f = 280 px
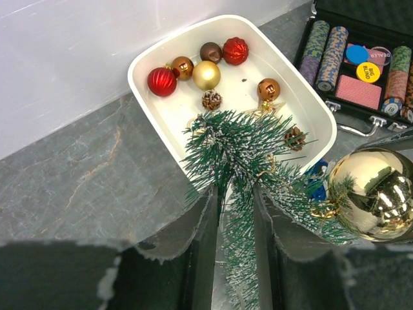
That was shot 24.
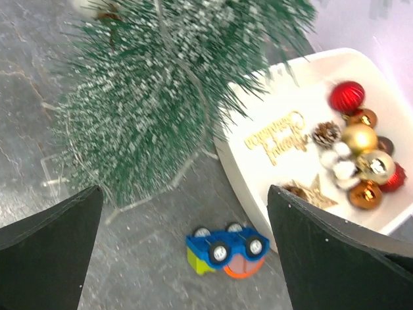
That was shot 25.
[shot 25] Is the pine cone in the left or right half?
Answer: Right
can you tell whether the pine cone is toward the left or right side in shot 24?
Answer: Right
